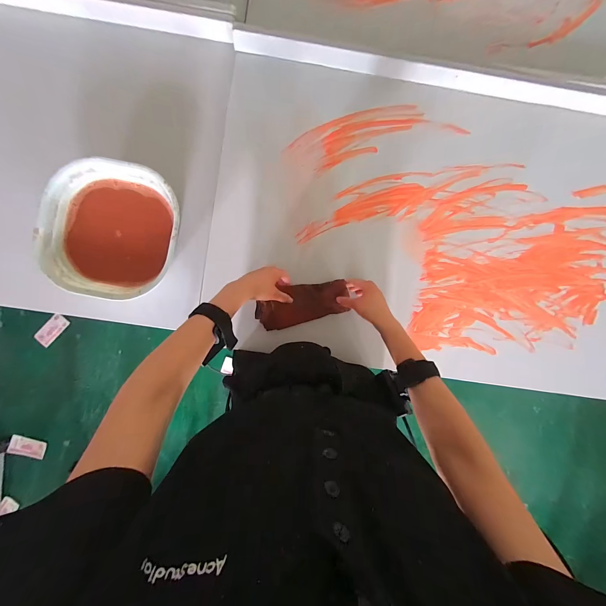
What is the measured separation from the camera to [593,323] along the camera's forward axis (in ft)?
1.932

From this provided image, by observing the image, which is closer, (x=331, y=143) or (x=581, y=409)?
(x=331, y=143)

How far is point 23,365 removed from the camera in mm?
1239

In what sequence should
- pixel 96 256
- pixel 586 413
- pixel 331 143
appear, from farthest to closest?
pixel 586 413, pixel 331 143, pixel 96 256

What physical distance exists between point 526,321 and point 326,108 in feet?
2.032

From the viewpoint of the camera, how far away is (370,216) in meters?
0.566

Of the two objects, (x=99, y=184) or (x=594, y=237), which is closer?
(x=99, y=184)

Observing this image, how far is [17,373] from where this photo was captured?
1.240 metres

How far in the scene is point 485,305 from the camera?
589mm

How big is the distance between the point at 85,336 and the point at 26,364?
292 mm

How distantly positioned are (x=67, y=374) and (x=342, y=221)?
1431 mm

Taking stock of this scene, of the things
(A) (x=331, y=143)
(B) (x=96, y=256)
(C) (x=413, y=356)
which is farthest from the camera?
(A) (x=331, y=143)

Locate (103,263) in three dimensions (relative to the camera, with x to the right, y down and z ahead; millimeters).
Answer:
(-367, -72, 511)

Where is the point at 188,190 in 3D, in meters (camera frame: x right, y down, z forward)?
(-0.231, -0.228, 0.563)

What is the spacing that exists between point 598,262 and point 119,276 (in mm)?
974

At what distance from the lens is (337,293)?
21.50 inches

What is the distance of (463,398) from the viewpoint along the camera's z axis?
4.621ft

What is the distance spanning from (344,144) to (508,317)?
50.0 centimetres

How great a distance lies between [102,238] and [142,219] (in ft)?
0.251

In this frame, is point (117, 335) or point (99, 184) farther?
point (117, 335)

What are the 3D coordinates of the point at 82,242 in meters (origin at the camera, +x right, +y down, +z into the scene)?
(-0.399, -0.110, 0.505)

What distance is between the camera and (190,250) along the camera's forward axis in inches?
22.37

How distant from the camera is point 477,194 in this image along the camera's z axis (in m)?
0.582
